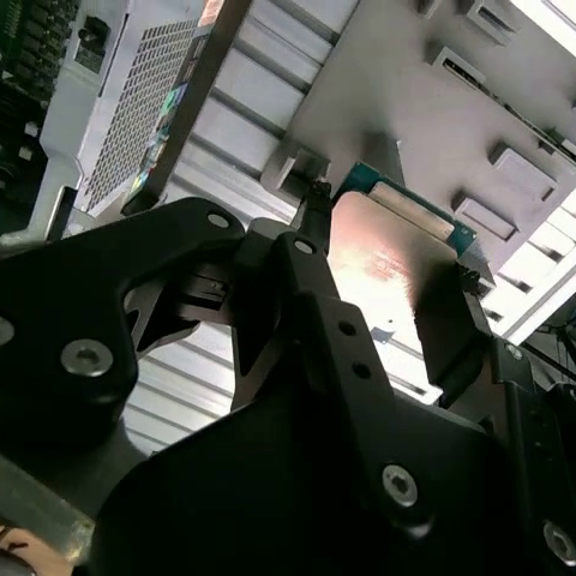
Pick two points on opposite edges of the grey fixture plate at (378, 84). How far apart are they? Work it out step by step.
Physical span: about 21.5 cm
Opposite edges: (336, 47), (575, 184)
Apparent span = sqrt((575 - 336)^2 + (184 - 47)^2) = 275 px
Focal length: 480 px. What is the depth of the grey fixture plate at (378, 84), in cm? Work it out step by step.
Depth = focal length * physical span / apparent span = 480 * 21.5 / 275 = 37.5 cm
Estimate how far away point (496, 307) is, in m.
0.457
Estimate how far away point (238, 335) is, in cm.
10.9
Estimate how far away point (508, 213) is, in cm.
39.5
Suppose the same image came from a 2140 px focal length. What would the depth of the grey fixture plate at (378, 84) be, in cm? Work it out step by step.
Depth = focal length * physical span / apparent span = 2140 * 21.5 / 275 = 167.3 cm
